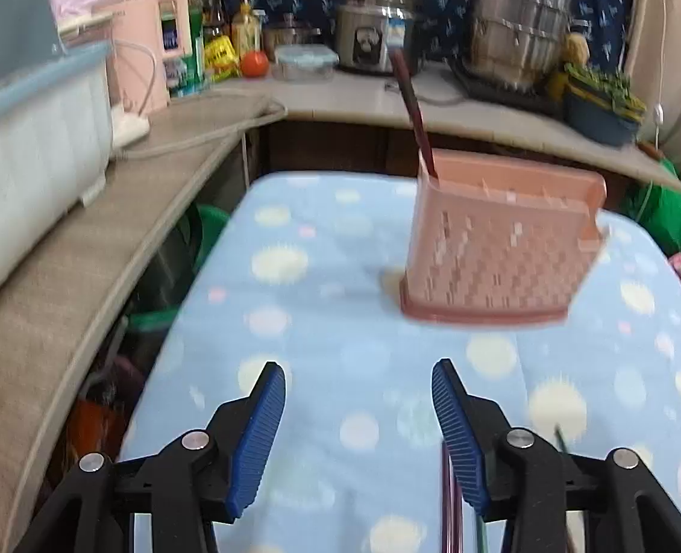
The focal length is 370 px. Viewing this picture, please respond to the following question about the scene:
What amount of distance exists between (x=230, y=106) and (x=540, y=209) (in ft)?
1.857

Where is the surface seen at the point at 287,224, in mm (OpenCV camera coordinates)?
(-67, -64, 456)

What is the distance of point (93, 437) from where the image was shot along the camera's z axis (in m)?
0.336

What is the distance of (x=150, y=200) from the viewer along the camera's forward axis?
37.3 centimetres

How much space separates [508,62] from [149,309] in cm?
95.0

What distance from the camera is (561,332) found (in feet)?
1.095

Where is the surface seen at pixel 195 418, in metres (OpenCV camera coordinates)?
(-0.117, 0.114, 0.266)

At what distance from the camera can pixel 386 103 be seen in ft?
2.373

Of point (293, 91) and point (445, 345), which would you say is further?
point (293, 91)

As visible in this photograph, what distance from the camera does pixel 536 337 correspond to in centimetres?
33.1

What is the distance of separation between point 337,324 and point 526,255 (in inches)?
7.13

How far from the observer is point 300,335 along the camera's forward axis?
33.2 cm

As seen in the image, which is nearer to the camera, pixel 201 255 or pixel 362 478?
pixel 362 478

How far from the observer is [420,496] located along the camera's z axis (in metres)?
0.228

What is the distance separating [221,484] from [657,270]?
62.5cm

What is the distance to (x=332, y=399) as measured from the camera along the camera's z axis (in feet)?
0.942

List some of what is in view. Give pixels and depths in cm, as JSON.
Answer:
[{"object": "pink basket", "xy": [500, 259], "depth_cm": 29.1}]

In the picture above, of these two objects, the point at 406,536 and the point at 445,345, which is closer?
the point at 406,536
